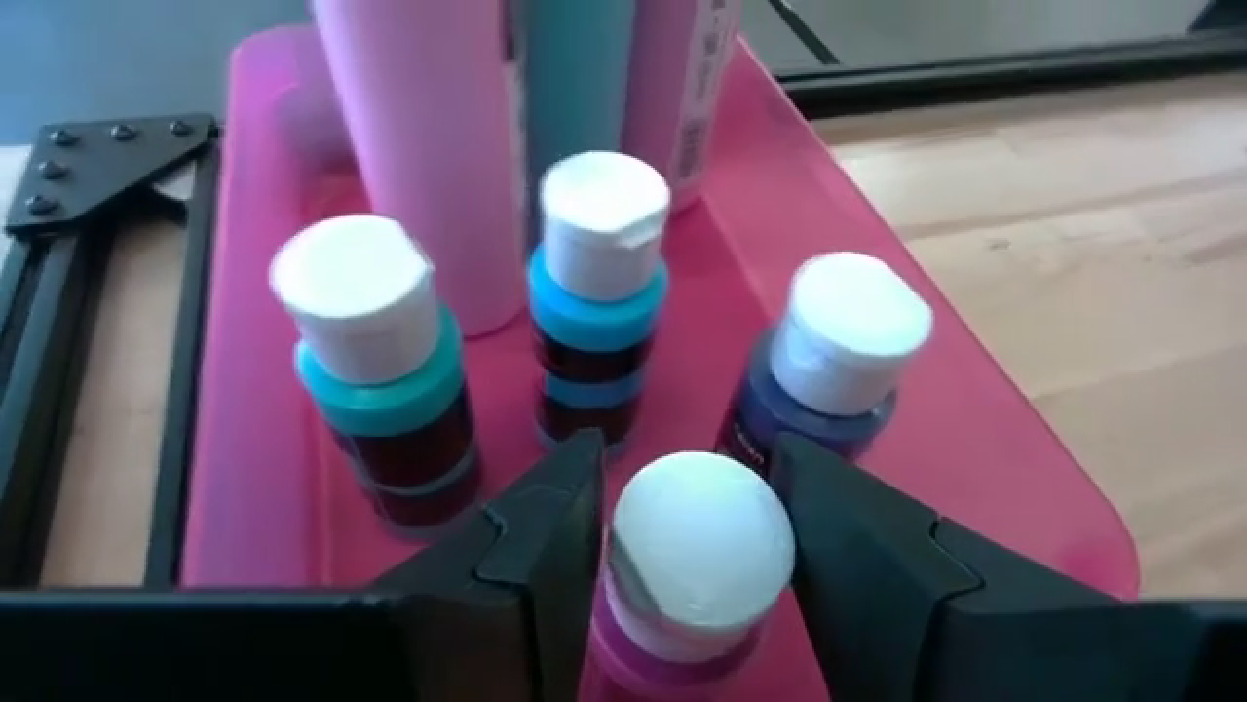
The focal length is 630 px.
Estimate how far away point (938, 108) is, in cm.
36.1
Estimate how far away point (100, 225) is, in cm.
23.7
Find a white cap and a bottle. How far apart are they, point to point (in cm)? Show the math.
White cap: pixel (347, 272), depth ≈ 11.7 cm
Bottle: pixel (815, 390), depth ≈ 12.7 cm
Gap across the image ≈ 9.3 cm
Depth gap = 12.7 - 11.7 = 1.0 cm
Total distance = sqrt(gap across the image^2 + depth gap^2) = sqrt(9.3^2 + 1.0^2) = 9.4 cm
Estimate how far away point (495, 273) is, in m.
0.21
